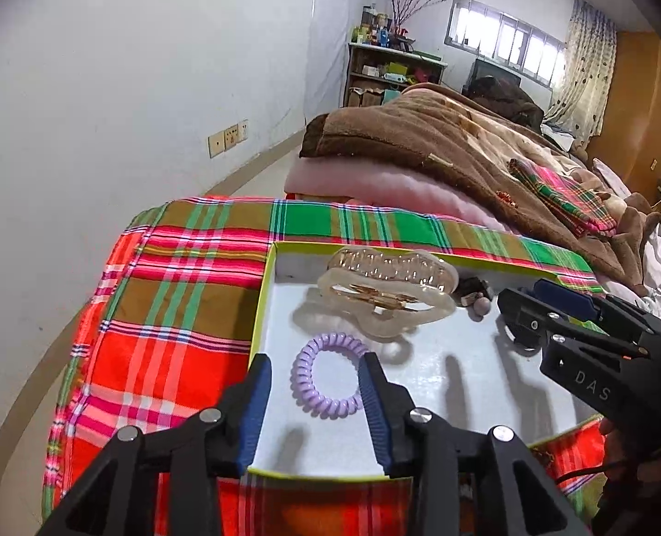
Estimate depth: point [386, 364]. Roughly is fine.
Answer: 175 millimeters.
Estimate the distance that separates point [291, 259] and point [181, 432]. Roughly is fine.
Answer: 154 millimeters.
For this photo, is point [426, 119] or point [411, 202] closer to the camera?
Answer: Point [411, 202].
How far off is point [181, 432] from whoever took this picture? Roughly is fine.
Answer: 64 millimeters.
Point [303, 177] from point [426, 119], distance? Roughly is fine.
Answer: 318 millimeters.
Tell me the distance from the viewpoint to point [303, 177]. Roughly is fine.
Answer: 446 millimeters.
